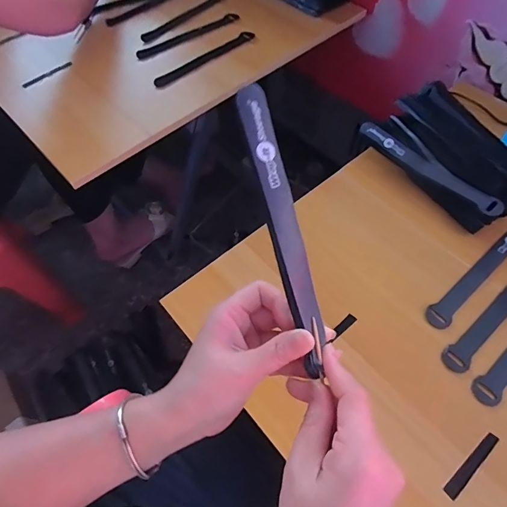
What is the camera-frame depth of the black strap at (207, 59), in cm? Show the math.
Opposite edges: (155, 85), (253, 33)
Actual size parallel to the image plane ≈ 17.9 cm
Size in pixels = √((253 − 155)² + (85 − 33)²) = 111 px
Focal length ≈ 370 px
Depth = focal length × actual size / size in pixels = 370 × 17.9 / 111 = 59.7 cm
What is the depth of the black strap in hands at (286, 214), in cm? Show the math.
Opposite edges: (248, 86), (322, 377)
Actual size parallel to the image plane ≈ 20.3 cm
Size in pixels = √((322 − 248)² + (377 − 86)²) = 300 px
Depth = focal length × actual size / size in pixels = 370 × 20.3 / 300 = 25.0 cm
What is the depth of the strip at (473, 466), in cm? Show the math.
Opposite edges: (494, 435), (448, 496)
Actual size parallel to the image plane ≈ 6.6 cm
Size in pixels = √((494 − 448)² + (496 − 435)²) = 76 px
Depth = focal length × actual size / size in pixels = 370 × 6.6 / 76 = 32.1 cm
